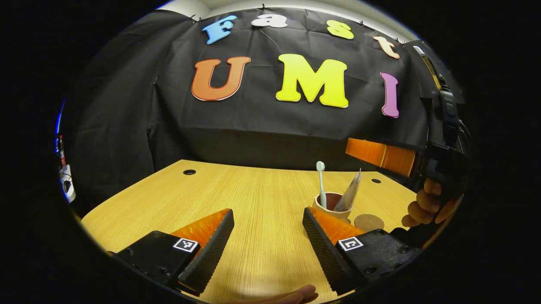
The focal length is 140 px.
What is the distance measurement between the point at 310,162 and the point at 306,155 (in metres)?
0.041

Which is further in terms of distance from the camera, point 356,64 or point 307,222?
point 356,64

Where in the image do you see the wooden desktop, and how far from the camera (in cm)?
(254, 190), 38.1 cm

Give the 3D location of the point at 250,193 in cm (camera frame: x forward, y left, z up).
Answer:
(36.4, 5.4, -13.0)

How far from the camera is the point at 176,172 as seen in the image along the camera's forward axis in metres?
0.429

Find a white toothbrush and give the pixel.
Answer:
(321,179)

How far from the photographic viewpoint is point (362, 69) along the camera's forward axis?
0.493 metres

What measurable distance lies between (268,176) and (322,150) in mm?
269

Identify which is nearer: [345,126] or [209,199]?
[209,199]

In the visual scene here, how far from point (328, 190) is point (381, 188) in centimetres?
24.0

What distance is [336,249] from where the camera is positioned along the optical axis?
6.4 centimetres

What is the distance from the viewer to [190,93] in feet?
1.783

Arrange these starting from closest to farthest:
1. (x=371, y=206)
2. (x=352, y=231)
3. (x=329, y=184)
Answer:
(x=352, y=231), (x=371, y=206), (x=329, y=184)

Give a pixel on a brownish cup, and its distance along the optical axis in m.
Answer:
(331, 203), 0.243 m

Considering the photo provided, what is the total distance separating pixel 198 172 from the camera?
0.459 m

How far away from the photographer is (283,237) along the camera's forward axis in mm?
211

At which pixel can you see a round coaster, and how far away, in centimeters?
(368,221), 23.0 centimeters

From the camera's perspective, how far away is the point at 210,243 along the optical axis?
7.3 centimetres

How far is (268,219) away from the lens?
0.262 metres

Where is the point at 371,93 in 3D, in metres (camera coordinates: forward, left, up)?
(0.510, -0.511, 0.337)

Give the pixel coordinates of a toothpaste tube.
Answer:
(351,192)

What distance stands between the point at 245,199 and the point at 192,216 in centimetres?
14.3
